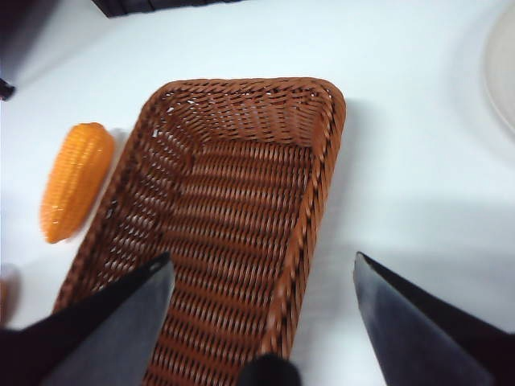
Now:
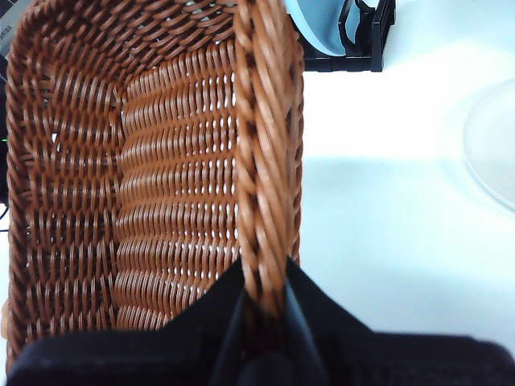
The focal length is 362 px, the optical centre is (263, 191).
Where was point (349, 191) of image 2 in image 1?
hidden
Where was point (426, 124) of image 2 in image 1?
[432, 50]
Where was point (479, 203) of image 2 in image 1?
[504, 157]
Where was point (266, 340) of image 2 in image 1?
moved
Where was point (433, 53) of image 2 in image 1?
out of view
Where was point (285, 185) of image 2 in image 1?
moved
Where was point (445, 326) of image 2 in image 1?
hidden
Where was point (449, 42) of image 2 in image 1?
out of view
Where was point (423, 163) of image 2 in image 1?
[427, 105]
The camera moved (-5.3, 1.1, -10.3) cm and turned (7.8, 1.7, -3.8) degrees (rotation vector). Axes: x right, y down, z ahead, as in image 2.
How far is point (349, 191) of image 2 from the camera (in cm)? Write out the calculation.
In image 1: hidden, so can't triangulate
Depth ≈ 45.3 cm
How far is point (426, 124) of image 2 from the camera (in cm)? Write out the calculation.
In image 1: (432, 50)
Lens distortion: small
Without the rotation = (432, 50) rotated by (-7.8, -1.7, 3.8) degrees = (420, 116)
Shift in y = 116 - 124 = -8 px, too small to triangulate
Depth ≈ 47.2 cm
